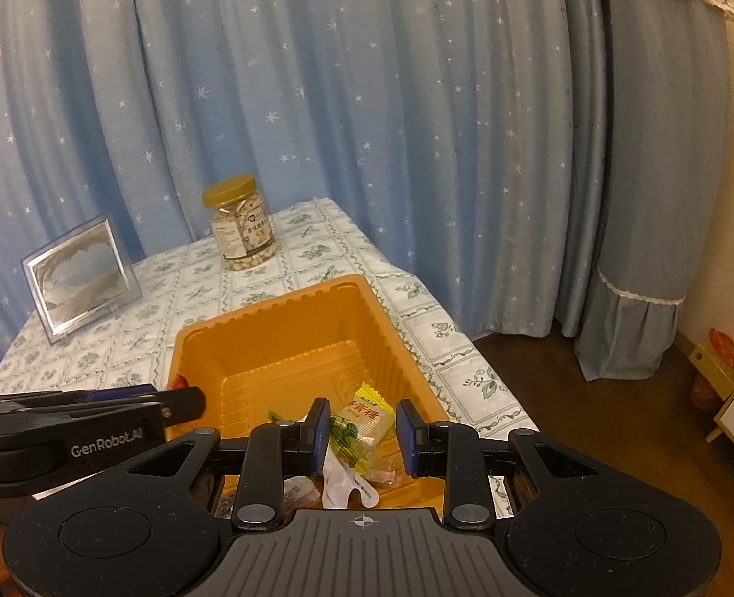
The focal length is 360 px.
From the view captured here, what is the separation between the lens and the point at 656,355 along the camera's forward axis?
1.015 meters

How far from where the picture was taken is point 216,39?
0.615 metres

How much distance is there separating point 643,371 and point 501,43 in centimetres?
121.5

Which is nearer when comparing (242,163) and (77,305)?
(77,305)

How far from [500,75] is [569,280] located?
762 millimetres

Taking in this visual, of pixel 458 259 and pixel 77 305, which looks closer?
pixel 77 305

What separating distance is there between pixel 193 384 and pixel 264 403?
7.3 cm

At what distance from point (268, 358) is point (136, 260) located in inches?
23.28

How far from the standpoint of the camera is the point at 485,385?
31.7 cm

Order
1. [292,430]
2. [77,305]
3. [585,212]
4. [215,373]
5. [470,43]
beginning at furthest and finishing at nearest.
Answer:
[585,212] > [470,43] > [77,305] > [215,373] > [292,430]

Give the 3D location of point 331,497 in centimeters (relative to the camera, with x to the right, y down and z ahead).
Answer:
(-2.4, 13.5, 22.3)

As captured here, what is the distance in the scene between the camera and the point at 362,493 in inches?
9.24

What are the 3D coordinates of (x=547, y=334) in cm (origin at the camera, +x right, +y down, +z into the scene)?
(72.3, 13.4, 134.5)

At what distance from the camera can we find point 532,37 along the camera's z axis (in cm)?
78.7

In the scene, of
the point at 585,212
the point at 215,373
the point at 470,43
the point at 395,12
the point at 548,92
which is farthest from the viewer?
the point at 585,212

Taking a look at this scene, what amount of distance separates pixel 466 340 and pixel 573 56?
40.30 inches

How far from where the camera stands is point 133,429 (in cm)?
10.7

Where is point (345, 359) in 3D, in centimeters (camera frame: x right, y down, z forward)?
(-2.2, 6.3, 38.1)

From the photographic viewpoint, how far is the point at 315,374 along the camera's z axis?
36.9 cm

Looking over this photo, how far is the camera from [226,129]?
29.22 inches

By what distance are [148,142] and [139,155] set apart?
3.3 cm

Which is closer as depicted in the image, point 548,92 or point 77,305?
point 77,305

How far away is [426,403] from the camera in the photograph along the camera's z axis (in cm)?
23.9
